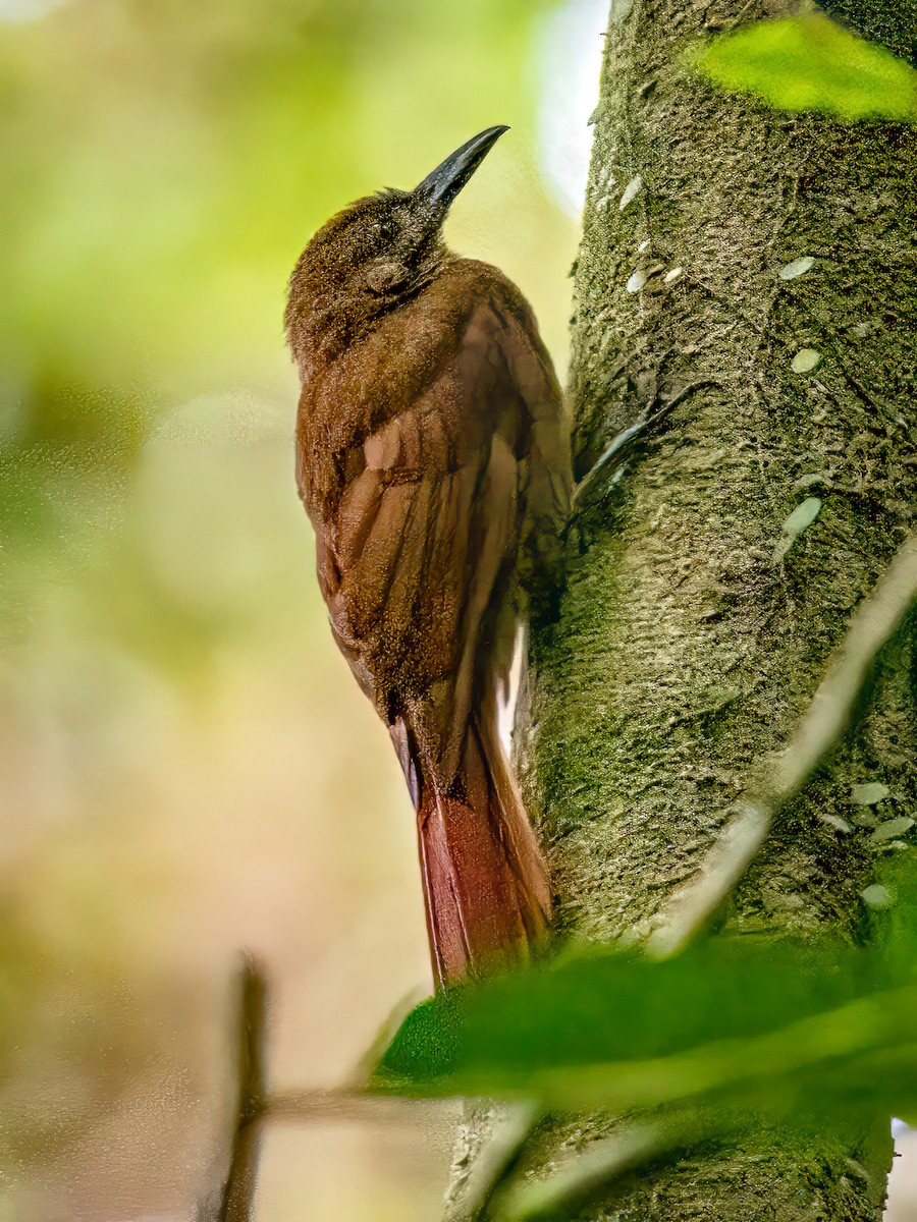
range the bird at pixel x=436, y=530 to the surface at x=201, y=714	69 millimetres.
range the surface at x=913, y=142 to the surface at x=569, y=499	101 millimetres.
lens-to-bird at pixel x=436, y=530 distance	275 millimetres.
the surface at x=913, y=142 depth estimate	247 millimetres.
